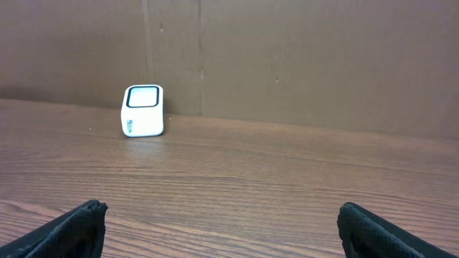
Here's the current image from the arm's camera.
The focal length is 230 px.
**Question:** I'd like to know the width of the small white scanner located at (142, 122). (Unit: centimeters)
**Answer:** About 8.8 centimeters, judging by the image.

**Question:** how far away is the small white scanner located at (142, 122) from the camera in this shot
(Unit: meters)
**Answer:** 0.514 meters from the camera.

